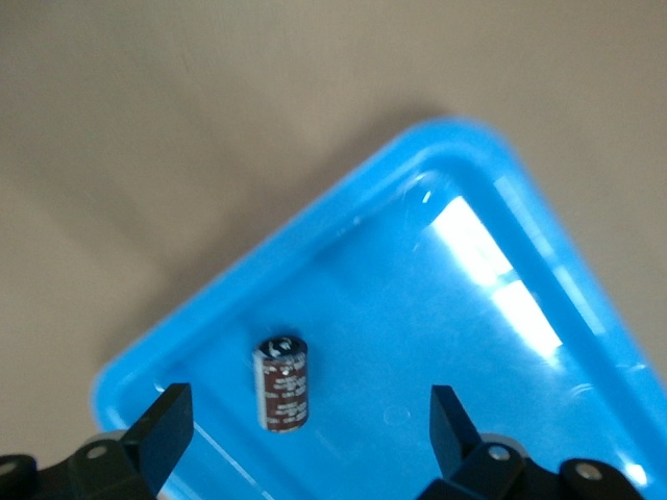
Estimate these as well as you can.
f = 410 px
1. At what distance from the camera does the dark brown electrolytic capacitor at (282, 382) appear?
The camera is 21.3 cm from the dark brown electrolytic capacitor at (282, 382).
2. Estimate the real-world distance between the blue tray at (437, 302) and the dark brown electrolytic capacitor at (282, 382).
Estimated: 9.4 cm.
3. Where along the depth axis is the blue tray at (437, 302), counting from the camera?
Approximately 22.4 cm.
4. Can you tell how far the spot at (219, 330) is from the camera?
I'd estimate 23.4 cm.
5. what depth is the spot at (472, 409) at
Somewhere near 24.3 cm.
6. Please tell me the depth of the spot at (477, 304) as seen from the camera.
The spot at (477, 304) sits about 22.3 cm away.
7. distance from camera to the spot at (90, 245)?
The spot at (90, 245) sits about 22.7 cm away.
